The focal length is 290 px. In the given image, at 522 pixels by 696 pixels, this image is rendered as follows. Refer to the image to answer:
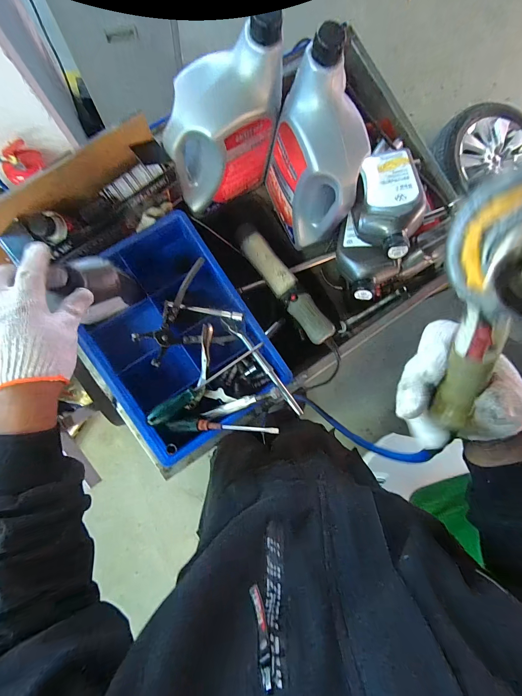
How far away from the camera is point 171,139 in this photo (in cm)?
46.3

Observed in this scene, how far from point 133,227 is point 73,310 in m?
0.279

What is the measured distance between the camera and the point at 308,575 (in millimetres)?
252

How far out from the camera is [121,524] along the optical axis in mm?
1376

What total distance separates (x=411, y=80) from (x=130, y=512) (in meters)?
2.774

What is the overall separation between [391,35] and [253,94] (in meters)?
1.812

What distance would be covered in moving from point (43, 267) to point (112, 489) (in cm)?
138.5

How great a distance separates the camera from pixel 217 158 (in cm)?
50.6

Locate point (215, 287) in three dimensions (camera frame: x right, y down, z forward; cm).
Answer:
(-9.3, -12.4, 59.5)

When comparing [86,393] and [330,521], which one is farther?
[86,393]

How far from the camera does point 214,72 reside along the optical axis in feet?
1.380

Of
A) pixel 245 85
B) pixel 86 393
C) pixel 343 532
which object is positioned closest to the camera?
pixel 343 532

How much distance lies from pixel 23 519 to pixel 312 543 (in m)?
0.274

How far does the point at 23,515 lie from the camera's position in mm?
273

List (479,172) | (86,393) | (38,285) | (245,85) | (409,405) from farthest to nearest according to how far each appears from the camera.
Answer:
(479,172) → (86,393) → (245,85) → (38,285) → (409,405)

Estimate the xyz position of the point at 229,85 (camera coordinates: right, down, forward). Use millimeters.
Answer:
(-46, -382, 424)

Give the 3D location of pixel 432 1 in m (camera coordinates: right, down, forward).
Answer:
(0.853, -1.722, 1.445)

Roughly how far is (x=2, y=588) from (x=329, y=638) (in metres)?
0.271

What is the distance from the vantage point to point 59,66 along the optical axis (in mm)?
1243

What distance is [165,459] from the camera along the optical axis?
51.5 centimetres

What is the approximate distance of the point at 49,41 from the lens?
118.5 cm

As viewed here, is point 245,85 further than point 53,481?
Yes

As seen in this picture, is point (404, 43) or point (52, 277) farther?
point (404, 43)
